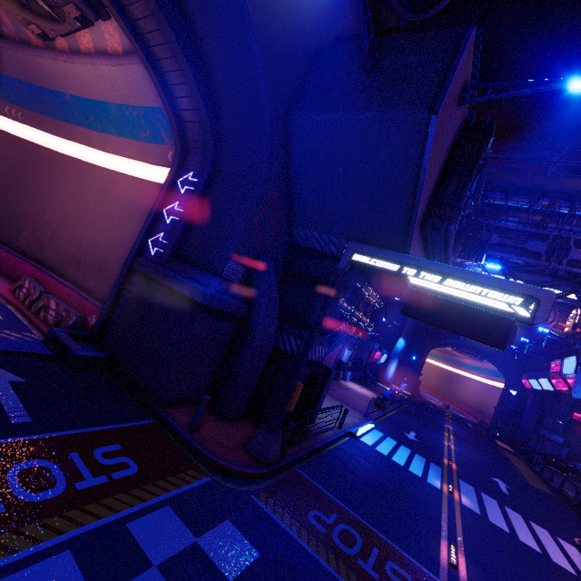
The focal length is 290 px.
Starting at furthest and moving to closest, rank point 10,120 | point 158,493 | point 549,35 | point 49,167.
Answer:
point 549,35 → point 10,120 → point 49,167 → point 158,493

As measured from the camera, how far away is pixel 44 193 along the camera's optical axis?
1697cm

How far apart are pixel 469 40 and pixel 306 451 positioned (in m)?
13.5

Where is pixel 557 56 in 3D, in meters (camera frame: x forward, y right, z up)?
(53.97, 49.67, 43.43)

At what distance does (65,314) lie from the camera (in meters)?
11.9

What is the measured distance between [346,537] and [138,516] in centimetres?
500

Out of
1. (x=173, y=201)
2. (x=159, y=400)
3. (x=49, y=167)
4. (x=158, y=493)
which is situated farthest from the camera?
(x=49, y=167)

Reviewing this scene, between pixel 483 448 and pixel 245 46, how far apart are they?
3653cm

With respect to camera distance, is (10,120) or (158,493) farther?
(10,120)

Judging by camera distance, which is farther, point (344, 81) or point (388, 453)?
point (388, 453)

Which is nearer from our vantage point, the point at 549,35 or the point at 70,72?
the point at 70,72

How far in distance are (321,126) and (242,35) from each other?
11.0 ft

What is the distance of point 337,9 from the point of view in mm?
10594

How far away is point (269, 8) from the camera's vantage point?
8359mm

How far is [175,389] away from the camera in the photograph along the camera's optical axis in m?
9.50

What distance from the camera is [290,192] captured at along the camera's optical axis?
11656mm

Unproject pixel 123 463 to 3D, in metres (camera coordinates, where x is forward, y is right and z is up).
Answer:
(6.45, -3.70, -3.84)

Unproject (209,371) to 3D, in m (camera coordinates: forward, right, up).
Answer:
(10.54, -2.95, -2.95)

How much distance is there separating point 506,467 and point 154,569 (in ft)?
98.6

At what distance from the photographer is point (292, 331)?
11.8 metres

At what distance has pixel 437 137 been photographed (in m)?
8.10

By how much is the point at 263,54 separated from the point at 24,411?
11364mm

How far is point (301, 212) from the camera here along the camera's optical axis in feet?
38.6
